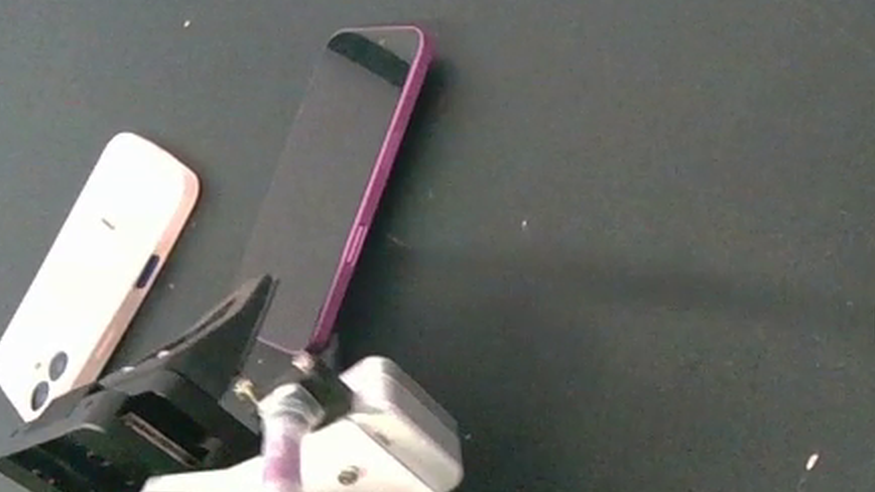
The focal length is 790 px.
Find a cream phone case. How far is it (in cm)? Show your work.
Location: (128, 218)
Opposite edges: (20, 414), (163, 152)
Size in the image = √((163 − 20)² + (414 − 152)²) = 298 px
Actual size ≈ 15.2 cm
Depth = focal length × actual size ÷ size in the image = 790 × 15.2 ÷ 298 = 40.3 cm
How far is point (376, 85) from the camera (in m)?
0.355
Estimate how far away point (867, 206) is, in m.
0.248
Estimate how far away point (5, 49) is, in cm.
51.9
